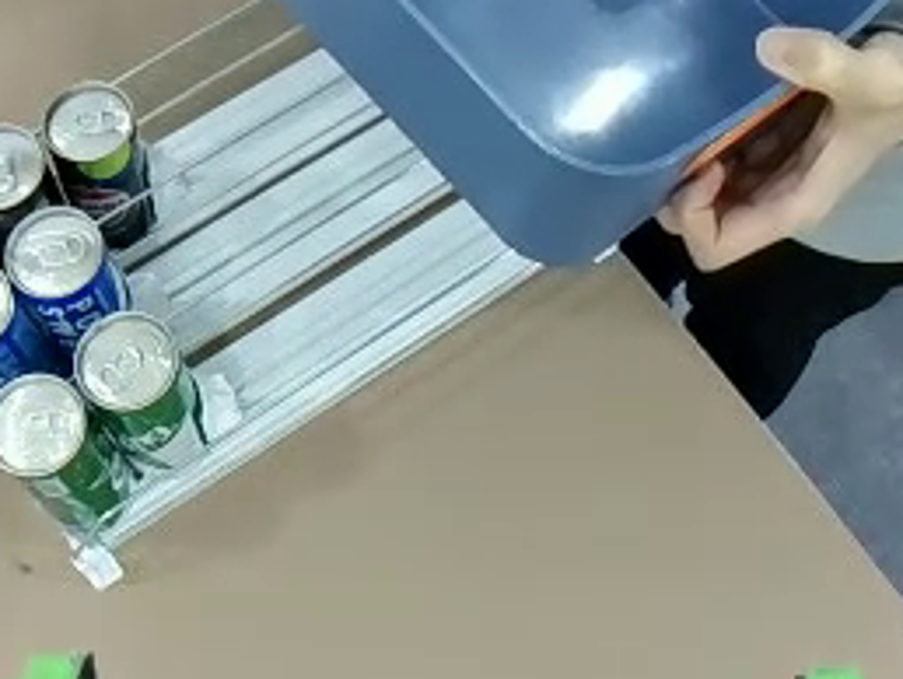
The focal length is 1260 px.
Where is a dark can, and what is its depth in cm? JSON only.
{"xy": [99, 155], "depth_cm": 66.4}
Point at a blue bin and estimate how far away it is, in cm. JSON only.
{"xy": [558, 75], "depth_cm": 55.0}
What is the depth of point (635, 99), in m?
0.547
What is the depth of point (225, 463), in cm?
72.1
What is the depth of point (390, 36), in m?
0.489
